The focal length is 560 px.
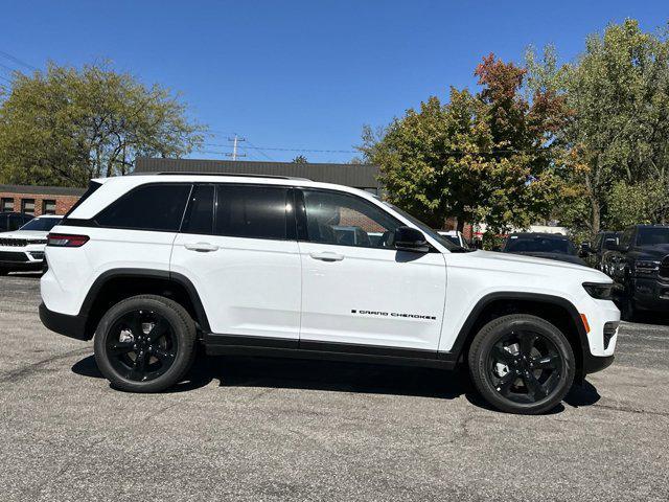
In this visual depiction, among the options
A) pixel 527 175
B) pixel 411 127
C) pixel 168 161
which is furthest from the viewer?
pixel 168 161

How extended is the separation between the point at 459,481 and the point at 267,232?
2.47 meters

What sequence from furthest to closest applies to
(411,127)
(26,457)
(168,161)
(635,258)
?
(168,161), (411,127), (635,258), (26,457)

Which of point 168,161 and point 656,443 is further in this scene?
point 168,161

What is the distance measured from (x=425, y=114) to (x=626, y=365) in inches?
953

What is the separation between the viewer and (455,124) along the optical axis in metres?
22.6

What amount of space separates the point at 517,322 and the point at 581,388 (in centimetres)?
156

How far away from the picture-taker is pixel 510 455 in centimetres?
371

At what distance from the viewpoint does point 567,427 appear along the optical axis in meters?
4.32

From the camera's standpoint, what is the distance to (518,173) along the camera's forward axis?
2150cm

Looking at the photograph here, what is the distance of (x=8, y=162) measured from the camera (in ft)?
150

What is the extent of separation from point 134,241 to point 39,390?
153cm

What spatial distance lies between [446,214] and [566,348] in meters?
20.4

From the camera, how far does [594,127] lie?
92.0ft

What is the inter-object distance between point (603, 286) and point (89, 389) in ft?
14.6

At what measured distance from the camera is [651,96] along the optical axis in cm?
2730

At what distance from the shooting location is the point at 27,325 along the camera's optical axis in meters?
7.68

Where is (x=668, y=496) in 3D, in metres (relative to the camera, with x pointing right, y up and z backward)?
(1.90, -1.40, -3.18)

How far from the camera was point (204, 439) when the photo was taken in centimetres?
381

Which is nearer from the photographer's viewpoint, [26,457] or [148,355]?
[26,457]

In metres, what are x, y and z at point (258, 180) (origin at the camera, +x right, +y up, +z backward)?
(-0.67, 0.62, -4.92)

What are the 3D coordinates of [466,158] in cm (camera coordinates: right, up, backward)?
(506, 354, -2134)

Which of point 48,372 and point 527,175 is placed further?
point 527,175
